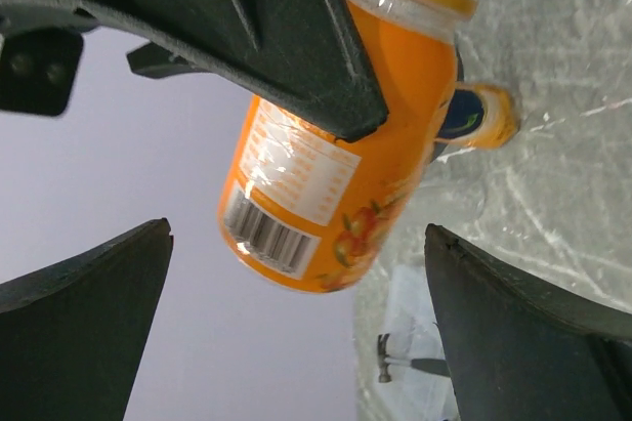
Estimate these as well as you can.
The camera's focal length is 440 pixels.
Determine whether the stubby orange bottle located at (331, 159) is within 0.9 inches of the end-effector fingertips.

no

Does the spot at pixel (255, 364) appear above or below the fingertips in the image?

below

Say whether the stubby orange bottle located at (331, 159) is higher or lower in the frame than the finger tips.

higher

